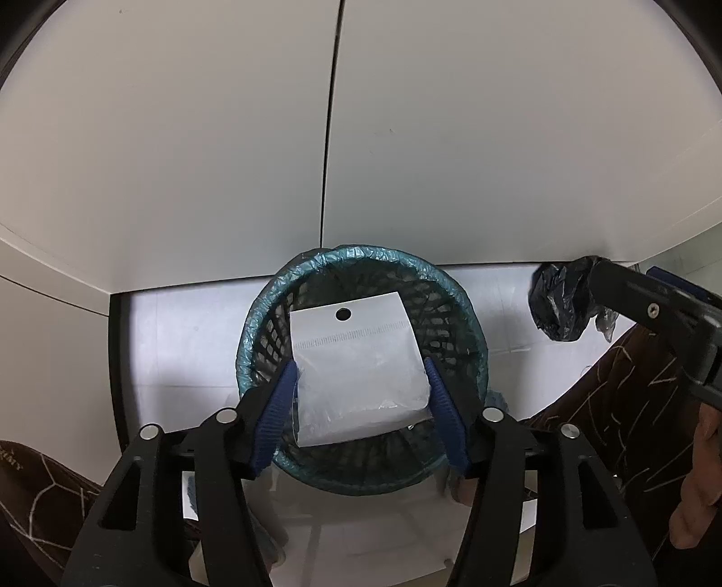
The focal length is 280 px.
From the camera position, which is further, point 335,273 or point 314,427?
point 335,273

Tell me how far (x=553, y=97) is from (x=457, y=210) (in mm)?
176

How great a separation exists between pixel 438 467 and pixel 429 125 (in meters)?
0.325

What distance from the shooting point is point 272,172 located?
191 mm

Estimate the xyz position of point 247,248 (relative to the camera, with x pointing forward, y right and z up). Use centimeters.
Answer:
(31.8, -13.6, 5.9)

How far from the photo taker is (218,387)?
47.4 cm

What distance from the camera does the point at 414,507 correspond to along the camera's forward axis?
1.547 feet

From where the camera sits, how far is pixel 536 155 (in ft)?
0.598

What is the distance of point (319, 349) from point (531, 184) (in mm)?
260

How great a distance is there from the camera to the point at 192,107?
0.111m

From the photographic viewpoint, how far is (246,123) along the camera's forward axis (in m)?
0.137

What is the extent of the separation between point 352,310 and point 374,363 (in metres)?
0.031

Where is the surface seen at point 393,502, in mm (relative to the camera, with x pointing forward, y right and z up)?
(469, 75, -440)

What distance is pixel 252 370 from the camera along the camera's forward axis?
26.2cm

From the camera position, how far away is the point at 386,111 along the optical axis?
0.145 m

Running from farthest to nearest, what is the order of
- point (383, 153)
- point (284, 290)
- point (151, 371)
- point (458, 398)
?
1. point (151, 371)
2. point (284, 290)
3. point (383, 153)
4. point (458, 398)

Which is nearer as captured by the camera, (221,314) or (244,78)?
(244,78)
